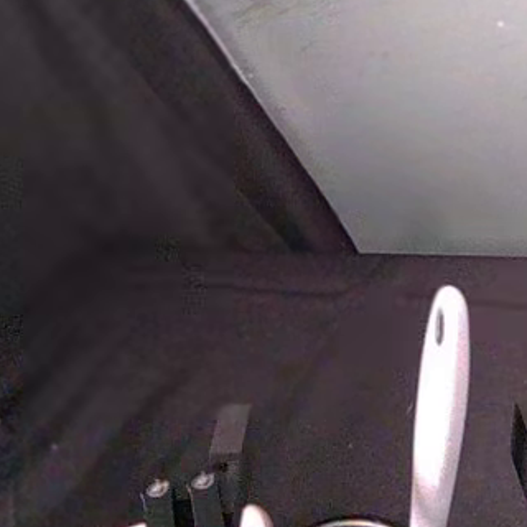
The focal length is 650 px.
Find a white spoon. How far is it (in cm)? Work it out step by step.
Position in the image: (438, 420)
Opposite edges: (413, 418), (464, 423)
Apparent span = √((464 − 413)² + (423 − 418)²) = 51 px
True span ≈ 1.4 cm
Distance = focal length × true span / apparent span = 650 × 1.4 / 51 = 17.8 cm
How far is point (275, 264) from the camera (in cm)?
59.3
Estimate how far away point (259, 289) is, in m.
0.574
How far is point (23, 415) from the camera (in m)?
0.622
